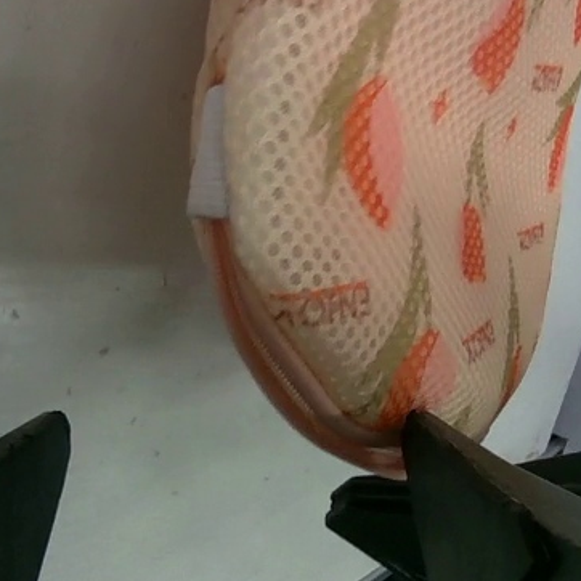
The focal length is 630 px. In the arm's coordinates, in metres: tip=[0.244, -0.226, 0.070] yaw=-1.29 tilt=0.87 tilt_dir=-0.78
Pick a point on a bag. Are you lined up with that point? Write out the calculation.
Bag: pixel (394, 69)
Going straight down, the gripper lands at: (95, 332)
Offset right in the picture ≈ 0.028 m
Offset up in the picture ≈ 0.077 m
Picture right, in the arm's axes = (cos(yaw), sin(yaw)) = (cos(-1.29), sin(-1.29)) = (0.277, -0.961)
Picture up, in the arm's axes = (-sin(yaw), cos(yaw)) = (0.961, 0.277)
Move = offset right × picture right + offset up × picture up = 0.028 × (0.277, -0.961) + 0.077 × (0.961, 0.277) = (0.082, -0.006) m
Target = tip + move = (0.244, -0.226) + (0.082, -0.006) = (0.326, -0.232) m
Length of the move = √(0.082² + (-0.006)²) = 0.082 m
Lined up (within 0.02 m)? 0.082 ≥ 0.02, so no
